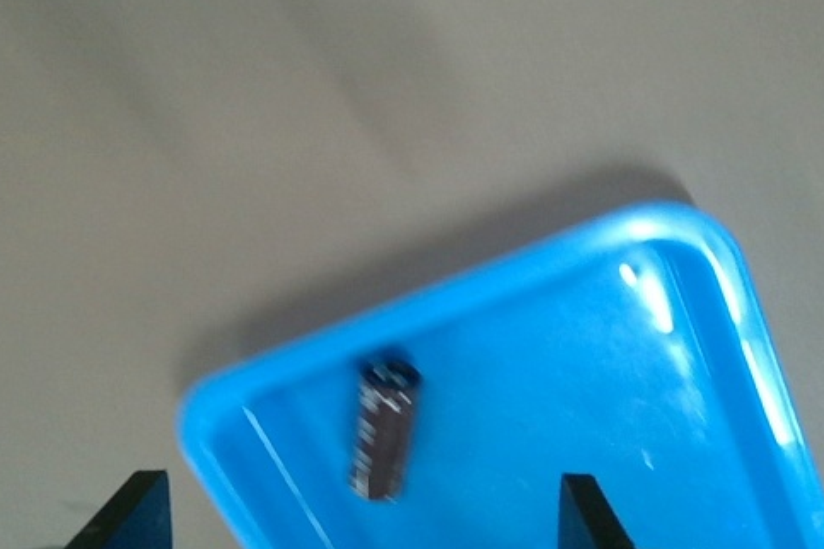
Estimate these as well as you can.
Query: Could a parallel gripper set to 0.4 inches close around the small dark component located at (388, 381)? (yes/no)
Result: no
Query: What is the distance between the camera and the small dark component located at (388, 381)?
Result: approx. 0.303 metres
